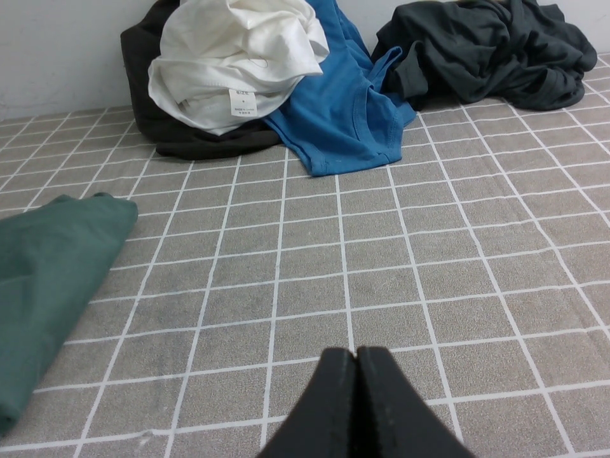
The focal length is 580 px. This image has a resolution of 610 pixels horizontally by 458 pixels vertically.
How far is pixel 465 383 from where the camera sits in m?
0.31

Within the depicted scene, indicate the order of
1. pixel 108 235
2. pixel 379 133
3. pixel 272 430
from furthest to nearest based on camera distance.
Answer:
pixel 379 133, pixel 108 235, pixel 272 430

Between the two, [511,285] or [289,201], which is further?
[289,201]

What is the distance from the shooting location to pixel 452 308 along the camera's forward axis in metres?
0.36

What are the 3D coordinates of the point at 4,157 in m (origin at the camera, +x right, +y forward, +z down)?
(-0.343, 0.687, -0.082)

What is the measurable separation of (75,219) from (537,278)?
1.066 ft

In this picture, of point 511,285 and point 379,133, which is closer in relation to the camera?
point 511,285

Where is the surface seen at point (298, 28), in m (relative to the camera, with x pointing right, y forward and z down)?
(-0.006, 0.594, -0.204)

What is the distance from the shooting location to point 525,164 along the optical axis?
49.9cm

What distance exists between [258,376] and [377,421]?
256mm

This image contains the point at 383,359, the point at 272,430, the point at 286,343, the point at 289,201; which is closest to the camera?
the point at 383,359

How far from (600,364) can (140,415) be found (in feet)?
0.83

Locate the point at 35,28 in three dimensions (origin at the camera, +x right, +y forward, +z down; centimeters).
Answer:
(-33.6, 75.0, -25.0)

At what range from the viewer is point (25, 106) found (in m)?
0.81

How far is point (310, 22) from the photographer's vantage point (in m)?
0.61

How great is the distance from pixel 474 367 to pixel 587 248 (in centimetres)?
14.0

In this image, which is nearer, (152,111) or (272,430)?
(272,430)

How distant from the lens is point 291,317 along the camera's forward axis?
1.219 feet

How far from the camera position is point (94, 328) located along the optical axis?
0.39 meters

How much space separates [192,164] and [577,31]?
44.9 centimetres

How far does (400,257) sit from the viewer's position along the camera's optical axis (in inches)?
16.16

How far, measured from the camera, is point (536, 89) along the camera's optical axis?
1.948 feet
